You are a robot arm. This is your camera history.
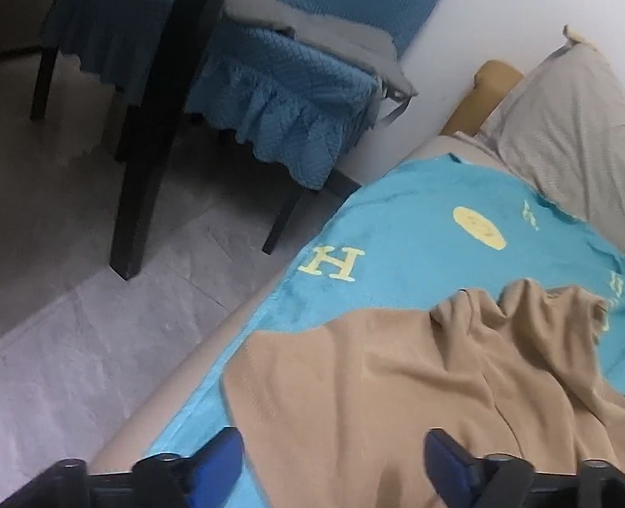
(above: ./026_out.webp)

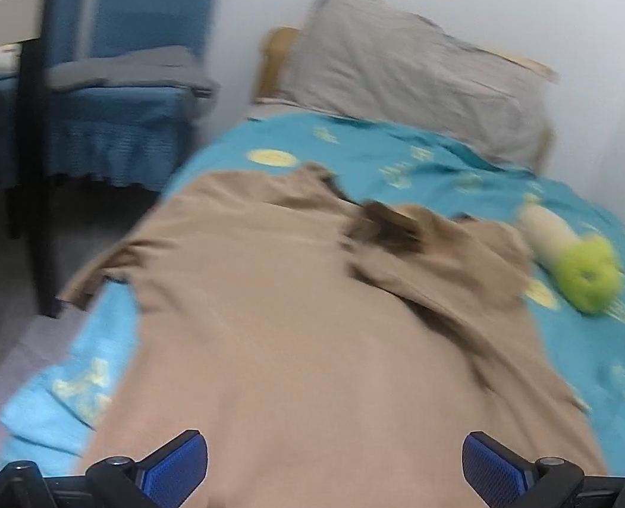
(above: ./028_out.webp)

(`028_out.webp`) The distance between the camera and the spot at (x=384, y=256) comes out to 0.408 m.
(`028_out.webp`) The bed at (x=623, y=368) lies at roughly 0.436 m from the camera.
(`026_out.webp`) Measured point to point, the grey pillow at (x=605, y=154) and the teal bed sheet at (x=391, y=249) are 0.667 m apart.
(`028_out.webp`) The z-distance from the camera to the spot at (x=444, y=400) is 0.287 m.
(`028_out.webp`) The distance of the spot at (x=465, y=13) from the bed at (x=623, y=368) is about 1.048 m.
